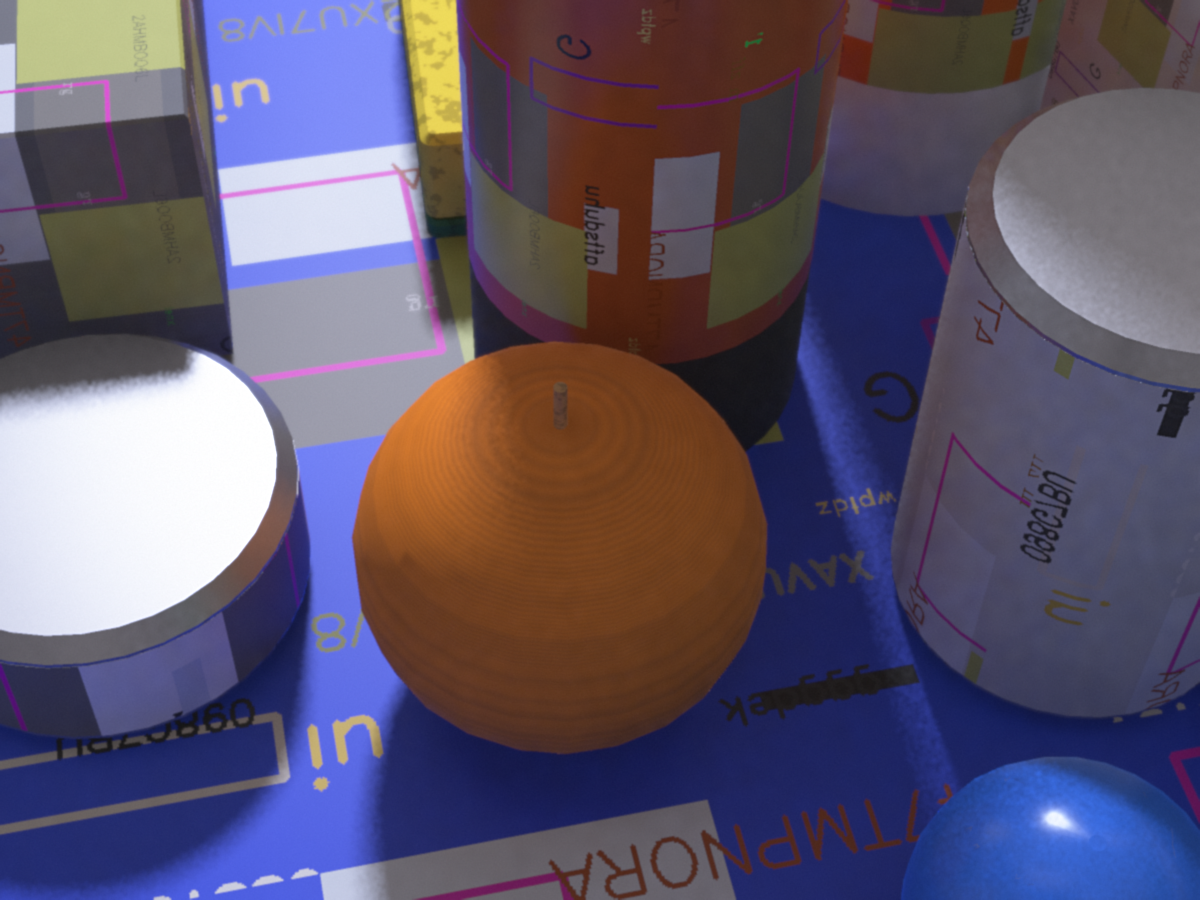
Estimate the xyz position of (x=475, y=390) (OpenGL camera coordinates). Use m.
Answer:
(-0.023, 0.011, -0.364)

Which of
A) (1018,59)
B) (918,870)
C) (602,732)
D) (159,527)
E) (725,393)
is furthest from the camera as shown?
(1018,59)

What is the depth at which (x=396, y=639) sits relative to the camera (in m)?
0.362

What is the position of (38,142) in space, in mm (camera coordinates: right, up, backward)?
(-115, 63, -404)

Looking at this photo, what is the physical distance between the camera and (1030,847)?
324 mm

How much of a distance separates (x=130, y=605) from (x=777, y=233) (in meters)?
0.147

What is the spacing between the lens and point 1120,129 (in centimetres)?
35.4

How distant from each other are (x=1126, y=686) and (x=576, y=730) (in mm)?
113

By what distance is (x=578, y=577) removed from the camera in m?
0.345

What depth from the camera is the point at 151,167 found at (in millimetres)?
415

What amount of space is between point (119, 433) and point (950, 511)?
0.168 m

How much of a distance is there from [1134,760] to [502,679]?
13.6 centimetres

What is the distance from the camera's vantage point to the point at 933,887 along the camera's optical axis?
0.334 m

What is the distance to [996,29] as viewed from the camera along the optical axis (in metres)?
0.453

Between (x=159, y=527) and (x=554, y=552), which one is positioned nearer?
(x=554, y=552)

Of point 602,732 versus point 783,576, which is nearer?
point 602,732

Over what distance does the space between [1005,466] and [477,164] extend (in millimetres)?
122

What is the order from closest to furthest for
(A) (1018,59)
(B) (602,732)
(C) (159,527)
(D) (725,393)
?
(B) (602,732)
(C) (159,527)
(D) (725,393)
(A) (1018,59)

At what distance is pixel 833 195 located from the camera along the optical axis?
1.633ft

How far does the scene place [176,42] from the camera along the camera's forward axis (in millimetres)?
420

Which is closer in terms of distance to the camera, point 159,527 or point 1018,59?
point 159,527

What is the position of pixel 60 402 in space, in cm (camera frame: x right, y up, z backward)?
(-11.2, 1.0, -40.8)

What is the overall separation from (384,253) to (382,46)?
0.079 metres
